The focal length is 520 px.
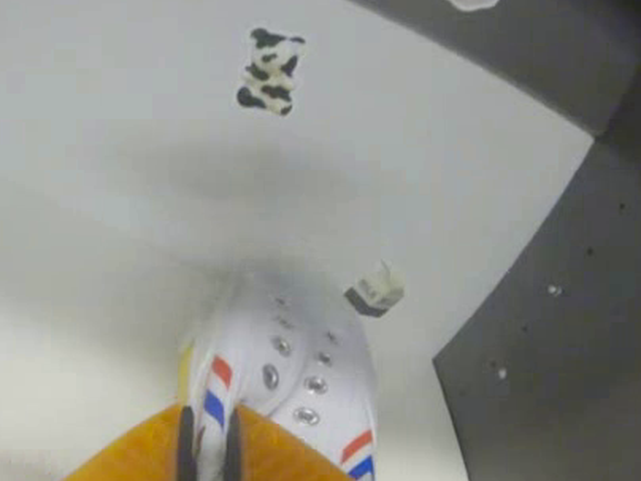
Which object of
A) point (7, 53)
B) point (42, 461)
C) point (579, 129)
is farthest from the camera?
point (579, 129)

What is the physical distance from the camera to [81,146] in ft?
0.966

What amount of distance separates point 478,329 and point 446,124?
161 mm

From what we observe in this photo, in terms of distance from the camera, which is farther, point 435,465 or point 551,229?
point 551,229

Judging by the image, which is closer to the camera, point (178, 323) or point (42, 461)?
point (42, 461)

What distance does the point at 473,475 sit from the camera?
0.266 metres

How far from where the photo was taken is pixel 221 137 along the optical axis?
29.8 centimetres

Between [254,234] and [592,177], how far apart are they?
0.751 feet

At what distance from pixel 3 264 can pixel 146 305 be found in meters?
0.088

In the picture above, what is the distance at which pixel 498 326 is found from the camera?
12.94 inches

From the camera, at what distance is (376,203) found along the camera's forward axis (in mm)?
326

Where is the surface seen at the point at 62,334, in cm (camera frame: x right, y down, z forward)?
(-12.6, 5.6, 22.7)

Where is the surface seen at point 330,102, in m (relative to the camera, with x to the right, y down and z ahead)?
(0.008, -0.091, 0.291)

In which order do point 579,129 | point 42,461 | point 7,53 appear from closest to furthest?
1. point 42,461
2. point 7,53
3. point 579,129

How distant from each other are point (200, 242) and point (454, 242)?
6.82 inches

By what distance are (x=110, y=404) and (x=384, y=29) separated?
0.266m

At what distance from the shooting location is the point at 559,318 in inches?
10.76

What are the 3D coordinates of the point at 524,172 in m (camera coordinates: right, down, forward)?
(0.138, -0.047, 0.320)

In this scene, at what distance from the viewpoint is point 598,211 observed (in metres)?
0.278

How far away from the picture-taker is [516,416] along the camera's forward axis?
0.264 m

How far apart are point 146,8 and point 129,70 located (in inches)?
1.74

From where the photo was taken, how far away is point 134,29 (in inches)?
10.14

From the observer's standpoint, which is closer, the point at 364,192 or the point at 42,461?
the point at 42,461
